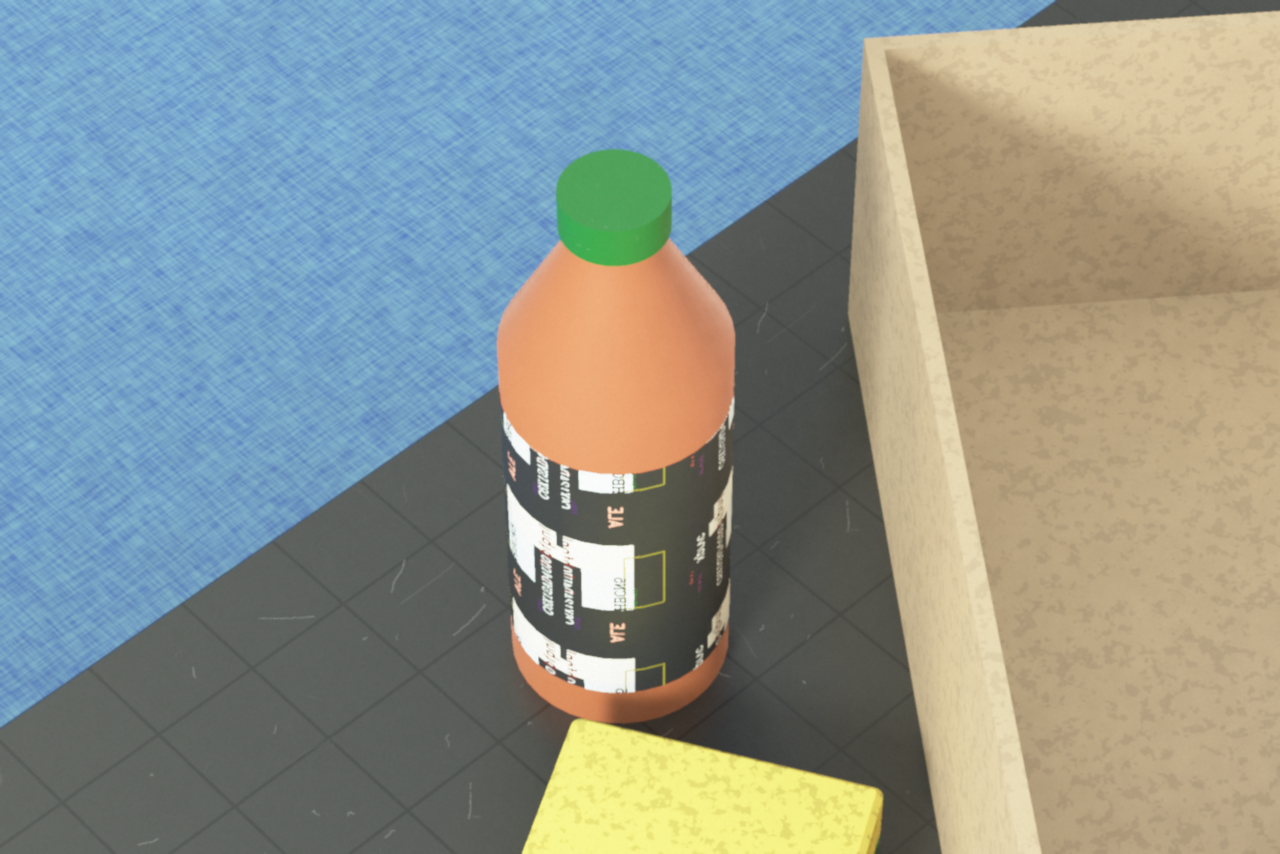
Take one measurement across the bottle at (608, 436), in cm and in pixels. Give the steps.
Physical span ≈ 6.3 cm
Edge pixels: (501, 436), (732, 436)
Apparent span = 732 - 501 = 231 px
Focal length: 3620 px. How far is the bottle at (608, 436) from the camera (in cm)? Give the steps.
Depth = focal length * physical span / apparent span = 3620 * 6.3 / 231 = 98.7 cm
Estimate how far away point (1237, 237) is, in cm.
114.4
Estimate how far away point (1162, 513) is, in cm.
110.3
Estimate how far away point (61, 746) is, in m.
1.051
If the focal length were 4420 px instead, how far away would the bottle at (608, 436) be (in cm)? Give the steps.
Depth = focal length * physical span / apparent span = 4420 * 6.3 / 231 = 120.5 cm
